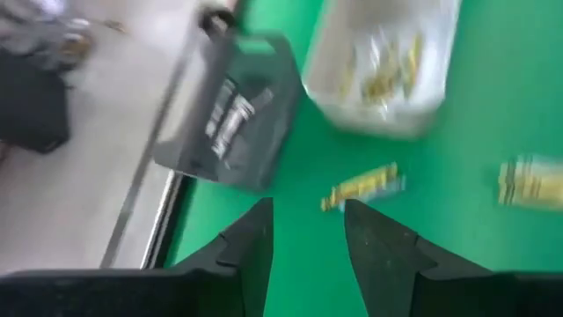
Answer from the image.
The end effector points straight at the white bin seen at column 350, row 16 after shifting 8 cm to the right and 11 cm up.
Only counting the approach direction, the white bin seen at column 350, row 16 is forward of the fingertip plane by 34 cm.
